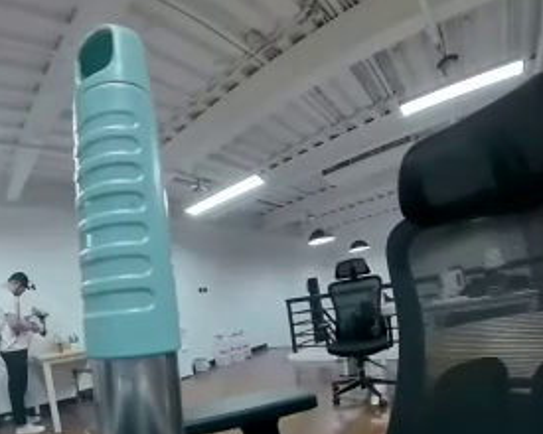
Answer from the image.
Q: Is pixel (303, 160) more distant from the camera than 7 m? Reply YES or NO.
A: NO
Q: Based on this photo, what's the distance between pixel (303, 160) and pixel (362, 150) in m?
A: 0.84 m
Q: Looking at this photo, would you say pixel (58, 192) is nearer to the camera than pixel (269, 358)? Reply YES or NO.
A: YES
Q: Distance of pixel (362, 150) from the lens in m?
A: 4.37 m
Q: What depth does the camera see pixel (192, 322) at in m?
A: 4.31 m
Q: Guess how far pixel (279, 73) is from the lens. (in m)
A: 2.68 m
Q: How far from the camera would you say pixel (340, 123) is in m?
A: 4.11 m
